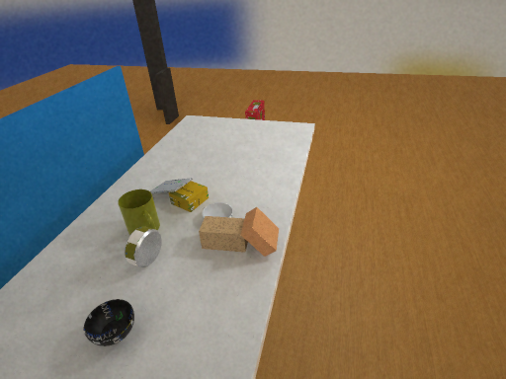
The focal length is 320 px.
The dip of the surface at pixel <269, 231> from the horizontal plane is 51°.
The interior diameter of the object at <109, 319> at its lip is 8 cm.
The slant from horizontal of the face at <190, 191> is 1°.
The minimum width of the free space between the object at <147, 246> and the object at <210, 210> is 12 cm.
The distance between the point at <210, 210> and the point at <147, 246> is 21 cm.
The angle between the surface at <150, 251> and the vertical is 0°.
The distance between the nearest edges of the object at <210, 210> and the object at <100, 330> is 27 cm.
